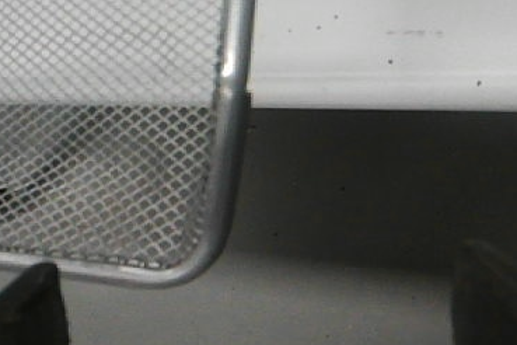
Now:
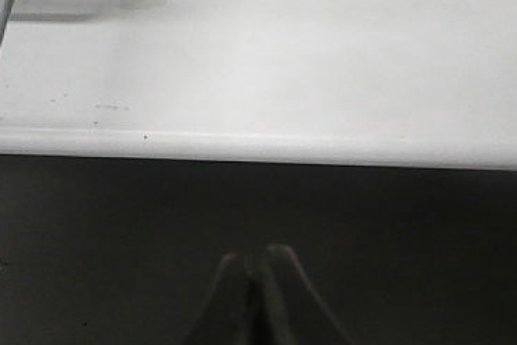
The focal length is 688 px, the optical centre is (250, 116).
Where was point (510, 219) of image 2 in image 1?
out of view
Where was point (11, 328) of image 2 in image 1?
[267, 194]
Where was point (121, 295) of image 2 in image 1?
[377, 159]
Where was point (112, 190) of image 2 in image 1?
hidden
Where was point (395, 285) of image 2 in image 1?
out of view
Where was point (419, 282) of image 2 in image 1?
out of view
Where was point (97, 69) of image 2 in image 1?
out of view
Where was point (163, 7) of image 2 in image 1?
out of view
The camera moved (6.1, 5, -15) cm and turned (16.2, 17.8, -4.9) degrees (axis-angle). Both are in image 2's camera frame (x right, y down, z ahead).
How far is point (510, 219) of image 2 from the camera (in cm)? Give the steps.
Same point in image 1: out of view, so can't triangulate
Estimated depth ≈ 95.9 cm
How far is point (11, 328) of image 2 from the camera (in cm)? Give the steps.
Same point in image 1: (267, 194)
Lens distortion: small
Without the rotation = (267, 194) rotated by (-16.2, -17.8, 4.9) degrees = (22, 405)
Parallax in y = 405 - 328 = 77 px
Pixels from centre = 405 - 116 = 289 px
Depth = (focal length × move down - pixels from centre × move ahead) / parallax = (688 × 5 - 289 × (-15)) / 77 = (3440 - (-4335)) / 77 = 7775 / 77 = 101.0 cm
